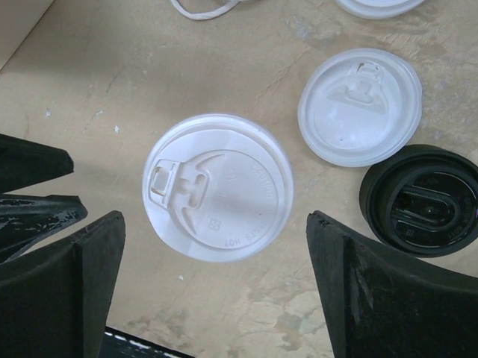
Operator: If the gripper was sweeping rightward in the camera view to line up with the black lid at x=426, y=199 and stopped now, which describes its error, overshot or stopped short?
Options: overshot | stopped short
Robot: stopped short
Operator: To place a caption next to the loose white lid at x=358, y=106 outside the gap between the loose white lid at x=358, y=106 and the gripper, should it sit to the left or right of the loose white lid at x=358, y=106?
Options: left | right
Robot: right
